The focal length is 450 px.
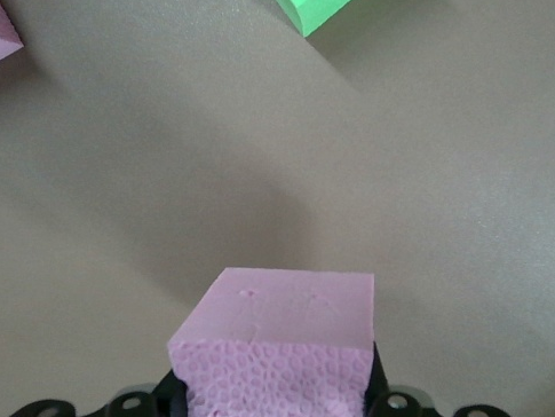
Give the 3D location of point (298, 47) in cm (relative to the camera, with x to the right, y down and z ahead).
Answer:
(1.0, -7.9, 21.8)

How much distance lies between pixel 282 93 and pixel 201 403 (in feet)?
0.491

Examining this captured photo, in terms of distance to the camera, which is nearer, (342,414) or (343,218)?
(342,414)

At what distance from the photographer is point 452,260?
0.228 metres

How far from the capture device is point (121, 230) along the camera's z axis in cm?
24.8

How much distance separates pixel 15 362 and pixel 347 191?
22.0cm

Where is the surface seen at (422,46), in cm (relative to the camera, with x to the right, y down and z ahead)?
(7.1, -7.9, 21.0)

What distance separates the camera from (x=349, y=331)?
128mm

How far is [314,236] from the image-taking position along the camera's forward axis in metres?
0.235

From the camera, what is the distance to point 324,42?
0.216m

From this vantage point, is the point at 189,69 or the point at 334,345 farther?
the point at 189,69

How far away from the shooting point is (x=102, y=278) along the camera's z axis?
25.5 centimetres

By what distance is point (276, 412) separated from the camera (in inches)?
5.00

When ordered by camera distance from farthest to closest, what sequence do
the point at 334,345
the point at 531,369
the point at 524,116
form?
the point at 531,369 > the point at 524,116 > the point at 334,345

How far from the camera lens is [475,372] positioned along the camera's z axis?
238 millimetres

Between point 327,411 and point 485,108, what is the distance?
0.164 m

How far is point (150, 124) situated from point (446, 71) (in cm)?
15.2

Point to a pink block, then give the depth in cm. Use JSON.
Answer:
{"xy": [280, 371], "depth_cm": 12.4}
